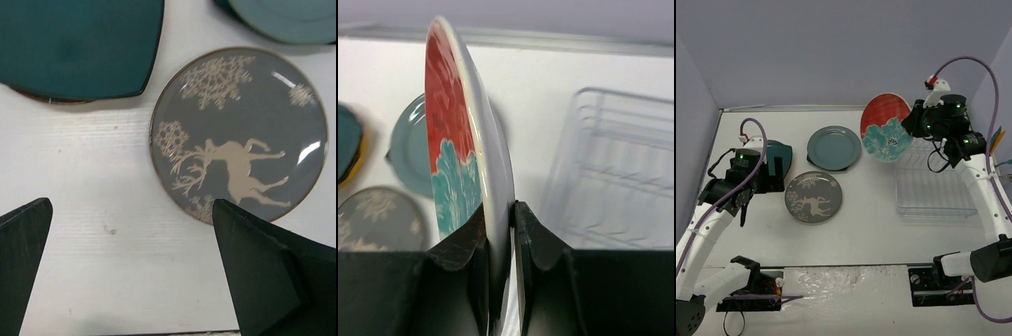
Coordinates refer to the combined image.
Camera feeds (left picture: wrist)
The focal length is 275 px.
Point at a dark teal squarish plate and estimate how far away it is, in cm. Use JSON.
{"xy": [71, 45], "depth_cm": 28.4}
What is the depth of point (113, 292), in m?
0.347
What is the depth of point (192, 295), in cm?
35.1
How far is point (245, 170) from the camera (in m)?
0.333
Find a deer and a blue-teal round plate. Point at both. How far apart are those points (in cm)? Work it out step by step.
Deer: pixel (239, 164), depth ≈ 33.3 cm
Blue-teal round plate: pixel (299, 14), depth ≈ 31.0 cm
Offset across the image ≈ 18.2 cm
Depth offset = 33.3 − 31.0 = 2.3 cm
Distance = √(offset across the image² + depth offset²) = √(18.2² + 2.3²) = 18.3 cm
